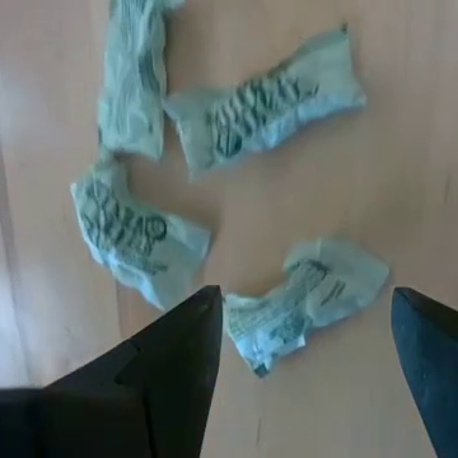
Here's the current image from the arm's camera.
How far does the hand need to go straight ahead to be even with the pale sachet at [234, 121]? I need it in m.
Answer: Roughly 0.022 m.
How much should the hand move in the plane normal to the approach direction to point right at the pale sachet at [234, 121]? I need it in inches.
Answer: Left 0.8 in and up 1.8 in.
